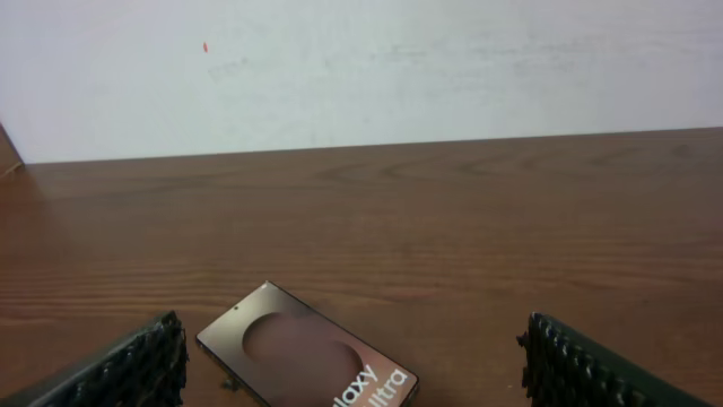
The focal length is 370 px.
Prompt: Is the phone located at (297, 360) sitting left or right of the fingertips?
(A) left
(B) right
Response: A

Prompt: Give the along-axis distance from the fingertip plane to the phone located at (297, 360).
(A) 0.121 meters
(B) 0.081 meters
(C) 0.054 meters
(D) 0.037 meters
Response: A

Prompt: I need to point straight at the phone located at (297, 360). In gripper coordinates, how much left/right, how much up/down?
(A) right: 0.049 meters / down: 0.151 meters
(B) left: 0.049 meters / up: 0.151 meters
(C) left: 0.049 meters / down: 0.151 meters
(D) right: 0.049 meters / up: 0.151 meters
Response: C

